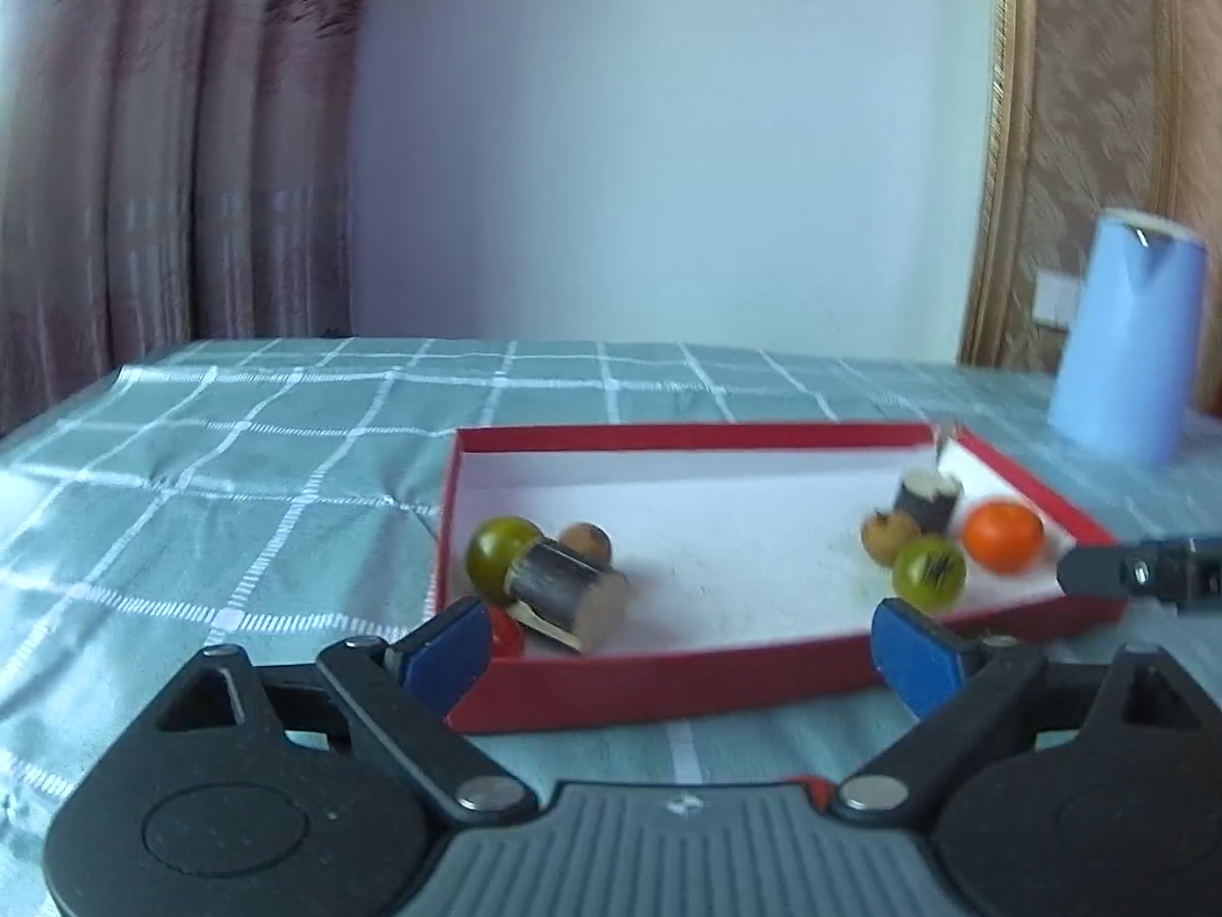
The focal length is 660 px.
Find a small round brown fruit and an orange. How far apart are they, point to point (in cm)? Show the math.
Small round brown fruit: pixel (894, 530), depth ≈ 30.3 cm
Orange: pixel (1001, 534), depth ≈ 29.9 cm
Difference across the image ≈ 5.8 cm
Depth difference = 30.3 - 29.9 = 0.4 cm
Straight-line distance = √(difference across the image² + depth difference²) = √(5.8² + 0.4²) = 5.8 cm
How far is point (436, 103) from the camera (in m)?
1.077
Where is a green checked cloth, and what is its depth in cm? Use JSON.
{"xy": [251, 495], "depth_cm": 30.1}
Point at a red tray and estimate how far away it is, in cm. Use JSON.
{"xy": [733, 526], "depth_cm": 32.9}
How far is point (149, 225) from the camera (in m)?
0.616
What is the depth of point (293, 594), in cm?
23.2
